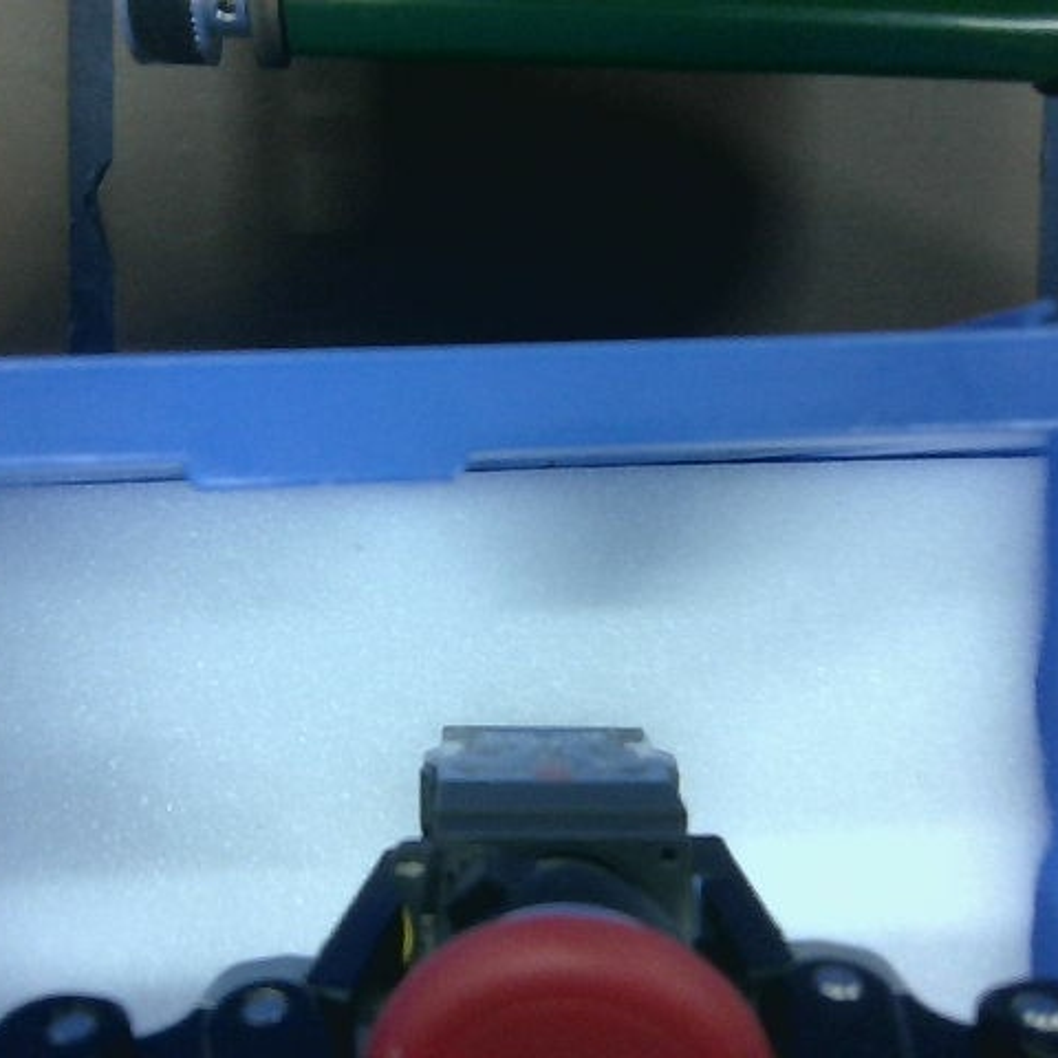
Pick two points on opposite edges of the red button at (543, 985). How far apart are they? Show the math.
Real span ~ 3.5 cm
Endpoints: (402, 985), (730, 985)
Apparent span = 730 - 402 = 328 px
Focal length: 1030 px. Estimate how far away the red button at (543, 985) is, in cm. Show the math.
Depth = focal length * real span / apparent span = 1030 * 3.5 / 328 = 11.0 cm
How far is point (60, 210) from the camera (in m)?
0.24
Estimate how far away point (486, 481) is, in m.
0.24
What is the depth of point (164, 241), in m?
0.24
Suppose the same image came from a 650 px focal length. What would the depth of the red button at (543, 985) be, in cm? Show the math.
Depth = focal length * real span / apparent span = 650 * 3.5 / 328 = 6.9 cm
